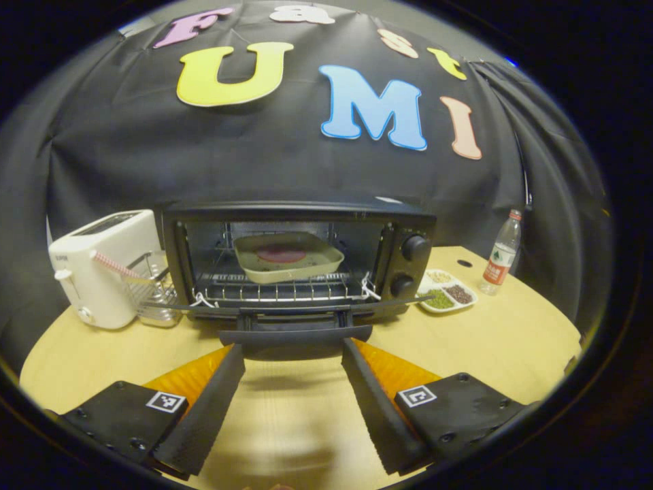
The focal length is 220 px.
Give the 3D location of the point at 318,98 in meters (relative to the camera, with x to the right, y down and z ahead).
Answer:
(0.003, -0.485, 0.502)

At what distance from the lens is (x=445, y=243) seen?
78.9cm

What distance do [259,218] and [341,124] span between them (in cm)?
48.8

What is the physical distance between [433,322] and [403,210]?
0.223 meters

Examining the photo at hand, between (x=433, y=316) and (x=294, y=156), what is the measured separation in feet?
1.788

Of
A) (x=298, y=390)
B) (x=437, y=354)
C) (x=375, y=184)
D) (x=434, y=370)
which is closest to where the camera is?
(x=298, y=390)

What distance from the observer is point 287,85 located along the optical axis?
46.2cm

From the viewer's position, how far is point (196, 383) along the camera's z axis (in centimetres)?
7.3

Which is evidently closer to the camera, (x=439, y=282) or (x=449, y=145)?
(x=439, y=282)

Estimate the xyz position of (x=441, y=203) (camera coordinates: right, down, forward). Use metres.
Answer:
(0.434, -0.174, 0.720)

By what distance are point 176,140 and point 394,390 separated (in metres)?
0.692

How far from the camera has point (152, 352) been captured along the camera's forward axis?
0.637 feet

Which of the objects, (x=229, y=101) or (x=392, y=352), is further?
(x=229, y=101)

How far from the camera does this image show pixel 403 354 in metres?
0.257

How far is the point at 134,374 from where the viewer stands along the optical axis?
0.144m

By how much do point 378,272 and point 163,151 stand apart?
0.630 meters

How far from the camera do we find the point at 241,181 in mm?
534

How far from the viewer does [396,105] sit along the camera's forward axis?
563 millimetres

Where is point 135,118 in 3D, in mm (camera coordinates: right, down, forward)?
(-527, -443, 336)

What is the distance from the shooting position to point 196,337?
0.248 meters

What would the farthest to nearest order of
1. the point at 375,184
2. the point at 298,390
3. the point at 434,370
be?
the point at 375,184 > the point at 434,370 > the point at 298,390

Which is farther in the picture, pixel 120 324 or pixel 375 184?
pixel 375 184

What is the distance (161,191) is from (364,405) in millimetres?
675
